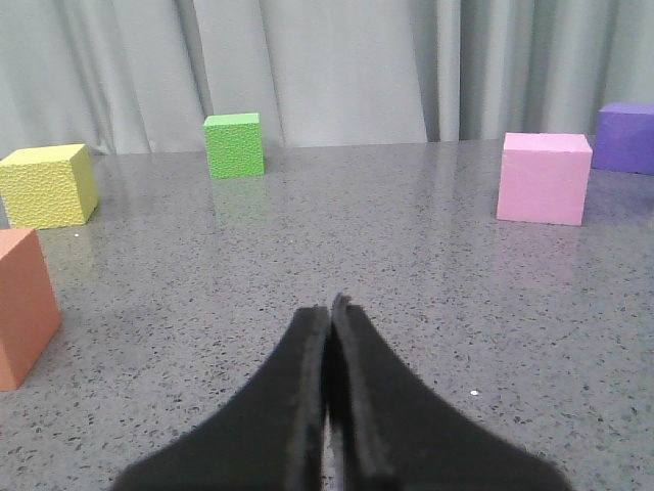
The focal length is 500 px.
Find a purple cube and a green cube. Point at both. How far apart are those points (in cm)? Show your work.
Purple cube: pixel (623, 148), depth ≈ 51.0 cm
Green cube: pixel (235, 152), depth ≈ 55.8 cm
Offset across the image ≈ 40.2 cm
Depth offset = 55.8 − 51.0 = 4.8 cm
Total distance = √(offset across the image² + depth offset²) = √(40.2² + 4.8²) = 40.5 cm
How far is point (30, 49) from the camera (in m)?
0.652
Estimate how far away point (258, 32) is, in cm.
63.3
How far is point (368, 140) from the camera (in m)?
0.687
